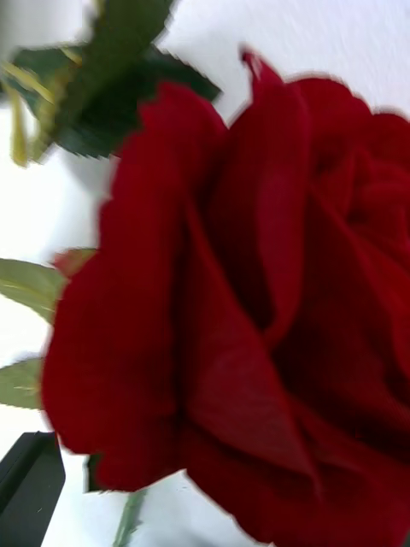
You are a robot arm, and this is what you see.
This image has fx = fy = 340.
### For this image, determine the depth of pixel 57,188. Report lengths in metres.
0.111m

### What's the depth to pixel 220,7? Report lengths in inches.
3.2in

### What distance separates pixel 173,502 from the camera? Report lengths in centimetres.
15.6cm

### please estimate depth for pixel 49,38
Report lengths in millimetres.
94mm

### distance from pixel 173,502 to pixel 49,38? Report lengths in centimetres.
18.7cm

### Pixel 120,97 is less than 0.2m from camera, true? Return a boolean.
True

